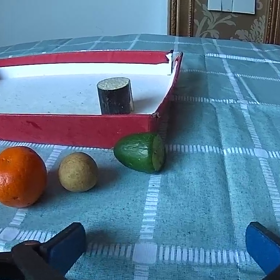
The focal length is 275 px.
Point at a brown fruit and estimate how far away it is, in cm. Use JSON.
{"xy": [78, 172], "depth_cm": 17.8}
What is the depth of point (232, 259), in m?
0.15
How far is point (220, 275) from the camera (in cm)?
14.0
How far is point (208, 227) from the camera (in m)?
0.17
